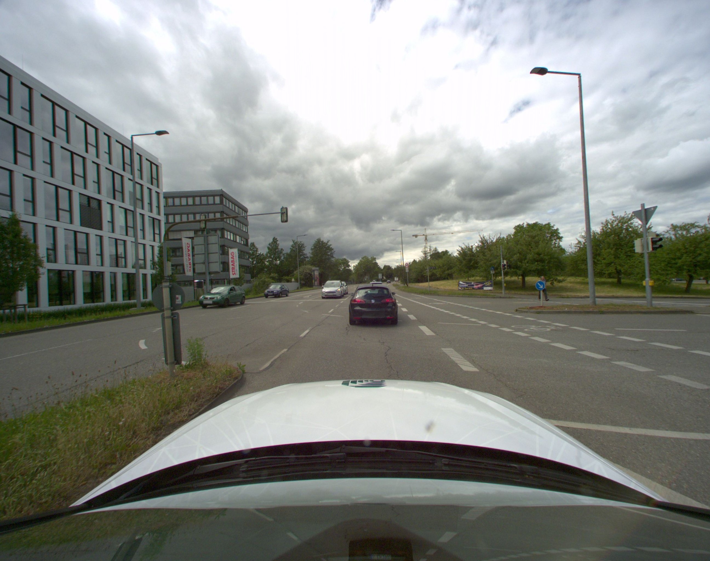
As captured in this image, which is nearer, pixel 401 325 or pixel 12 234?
pixel 401 325

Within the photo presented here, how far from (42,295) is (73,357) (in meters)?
23.4

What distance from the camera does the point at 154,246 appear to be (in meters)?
33.0

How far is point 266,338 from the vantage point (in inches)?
298

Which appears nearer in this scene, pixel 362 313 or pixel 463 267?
pixel 362 313

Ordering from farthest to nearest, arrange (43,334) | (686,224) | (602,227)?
(602,227) > (686,224) > (43,334)

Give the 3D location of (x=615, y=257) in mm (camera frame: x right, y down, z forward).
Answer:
(28334, -2335, 29452)

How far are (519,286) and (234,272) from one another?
3681cm

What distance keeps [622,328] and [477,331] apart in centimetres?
409

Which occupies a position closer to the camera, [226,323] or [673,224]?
[226,323]

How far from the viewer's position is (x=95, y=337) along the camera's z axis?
27.8 ft

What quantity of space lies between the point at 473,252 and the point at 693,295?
63.4 feet

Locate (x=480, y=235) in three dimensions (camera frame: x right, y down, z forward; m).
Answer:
(16.42, -5.85, 36.07)

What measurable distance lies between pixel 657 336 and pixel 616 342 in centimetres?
148

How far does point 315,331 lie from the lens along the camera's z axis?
841 centimetres

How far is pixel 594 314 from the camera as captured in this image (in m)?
10.6

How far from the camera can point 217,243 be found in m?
22.6

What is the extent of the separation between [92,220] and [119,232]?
285cm

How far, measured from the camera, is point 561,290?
2648 cm

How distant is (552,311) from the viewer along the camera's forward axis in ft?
36.7

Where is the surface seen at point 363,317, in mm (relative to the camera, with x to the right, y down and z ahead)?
(95, 1212, 8522)

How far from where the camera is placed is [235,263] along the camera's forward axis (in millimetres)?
37281

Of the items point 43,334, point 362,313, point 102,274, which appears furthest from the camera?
point 102,274
